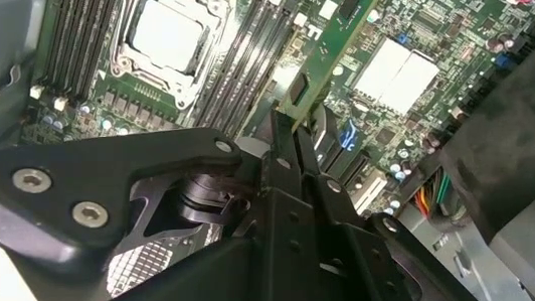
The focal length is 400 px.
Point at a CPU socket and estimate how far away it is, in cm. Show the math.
Pixel: (172, 22)
Endpoints: (122, 3), (217, 52)
Size in the image = sqrt((217 - 122)^2 + (52 - 3)^2) = 107 px
Physical size ≈ 7.5 cm
Distance = focal length * physical size / size in the image = 400 * 7.5 / 107 = 28.0 cm
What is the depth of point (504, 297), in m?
0.217
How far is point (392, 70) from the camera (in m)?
0.279
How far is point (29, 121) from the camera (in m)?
0.342
